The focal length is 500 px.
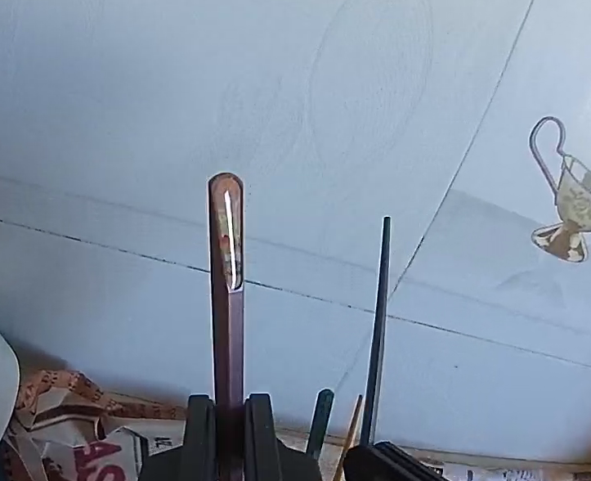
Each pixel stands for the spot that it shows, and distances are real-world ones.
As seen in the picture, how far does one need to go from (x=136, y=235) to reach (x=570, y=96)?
265 mm

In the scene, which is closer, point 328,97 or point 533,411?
point 328,97

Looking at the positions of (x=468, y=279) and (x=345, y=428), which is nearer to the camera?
(x=468, y=279)

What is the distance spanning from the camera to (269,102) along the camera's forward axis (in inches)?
9.72

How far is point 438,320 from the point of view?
12.95 inches

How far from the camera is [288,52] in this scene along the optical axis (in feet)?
0.766

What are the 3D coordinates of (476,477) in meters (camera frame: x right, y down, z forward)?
(0.164, 0.200, 0.383)

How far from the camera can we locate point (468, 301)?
0.323 metres

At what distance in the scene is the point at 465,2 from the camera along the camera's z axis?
223 mm

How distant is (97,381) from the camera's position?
0.338 metres

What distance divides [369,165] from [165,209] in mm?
114

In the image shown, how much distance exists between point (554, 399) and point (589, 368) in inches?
1.68

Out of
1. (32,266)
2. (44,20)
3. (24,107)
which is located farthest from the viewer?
(32,266)

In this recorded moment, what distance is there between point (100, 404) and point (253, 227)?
0.162 meters

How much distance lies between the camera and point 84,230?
0.275 metres

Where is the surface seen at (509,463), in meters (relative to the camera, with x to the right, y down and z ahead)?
(0.211, 0.205, 0.416)

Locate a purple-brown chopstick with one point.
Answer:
(226,330)

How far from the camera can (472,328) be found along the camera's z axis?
336 millimetres
